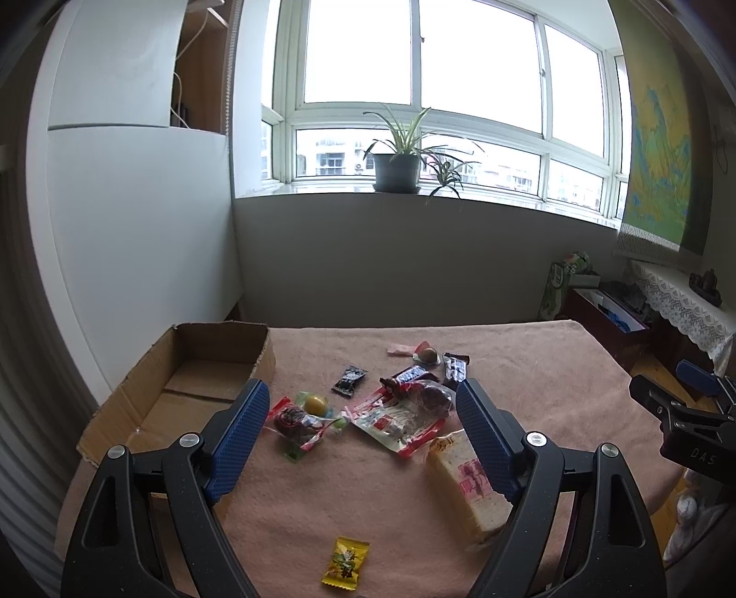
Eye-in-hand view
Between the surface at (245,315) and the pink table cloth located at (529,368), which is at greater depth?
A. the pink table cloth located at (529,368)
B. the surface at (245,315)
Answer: B
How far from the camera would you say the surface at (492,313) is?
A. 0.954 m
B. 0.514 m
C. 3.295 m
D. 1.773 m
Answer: A
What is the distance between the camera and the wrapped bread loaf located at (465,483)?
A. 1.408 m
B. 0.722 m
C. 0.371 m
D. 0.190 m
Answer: D
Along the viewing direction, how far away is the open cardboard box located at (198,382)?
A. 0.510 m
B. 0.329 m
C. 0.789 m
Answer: B
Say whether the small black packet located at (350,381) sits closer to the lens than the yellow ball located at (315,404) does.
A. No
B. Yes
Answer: A
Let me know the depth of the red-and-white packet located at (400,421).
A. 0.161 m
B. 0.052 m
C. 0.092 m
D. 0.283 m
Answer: D
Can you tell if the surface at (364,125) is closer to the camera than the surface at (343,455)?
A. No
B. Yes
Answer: A
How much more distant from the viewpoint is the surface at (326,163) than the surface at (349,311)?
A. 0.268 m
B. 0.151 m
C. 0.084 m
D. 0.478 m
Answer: D
